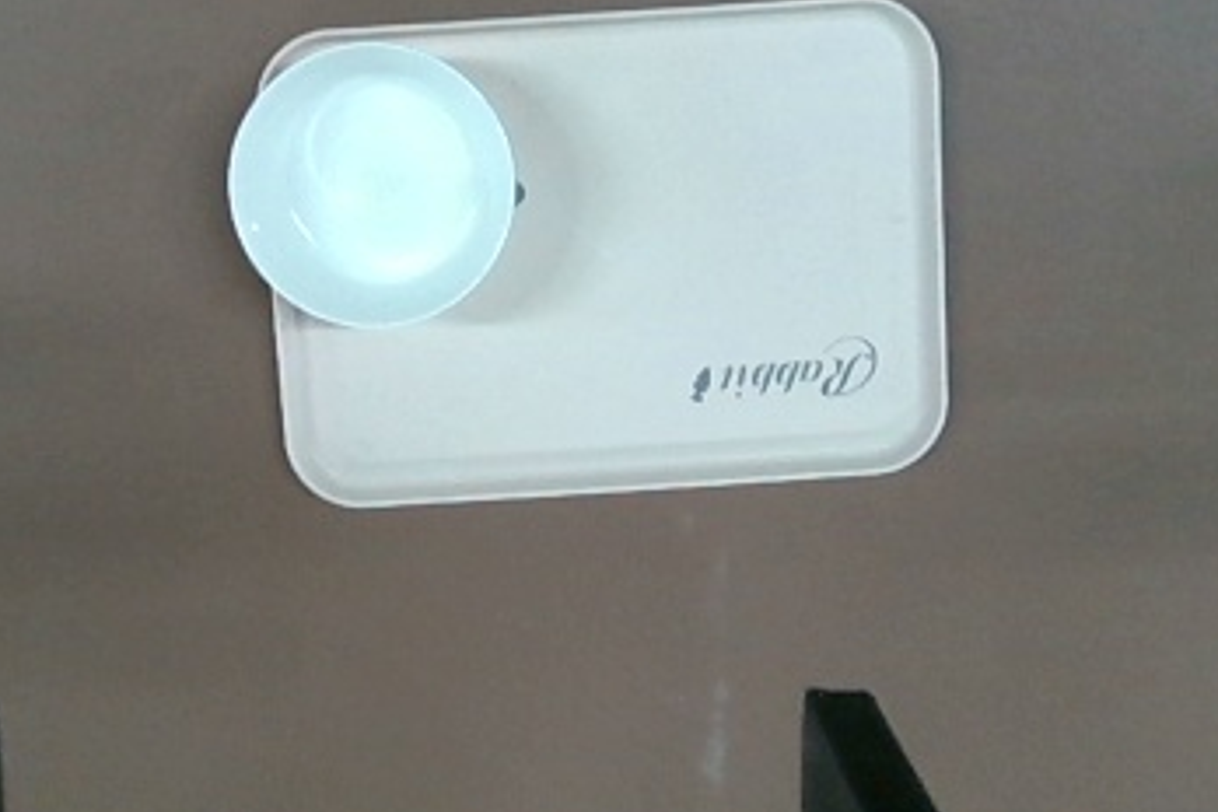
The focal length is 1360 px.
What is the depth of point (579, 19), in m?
0.61
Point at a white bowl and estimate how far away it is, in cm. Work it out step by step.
Location: (369, 176)
Endpoints: (235, 140), (504, 230)
Apparent size = √((504 − 235)² + (230 − 140)²) = 284 px
Real size ≈ 11.9 cm
Distance = focal length × real size / apparent size = 1360 × 11.9 / 284 = 57.0 cm
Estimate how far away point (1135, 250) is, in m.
0.62
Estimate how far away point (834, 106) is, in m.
0.61
